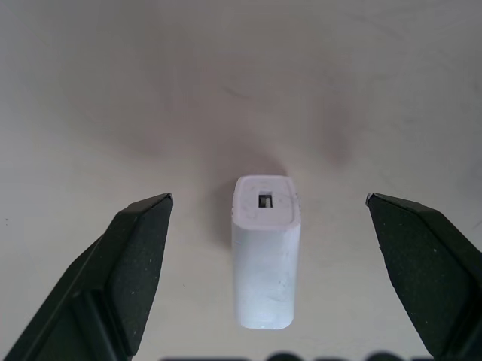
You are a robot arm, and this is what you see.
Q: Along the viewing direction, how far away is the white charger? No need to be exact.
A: 0.10 m
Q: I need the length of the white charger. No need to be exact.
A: 0.06 m
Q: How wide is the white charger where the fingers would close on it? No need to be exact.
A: 0.02 m
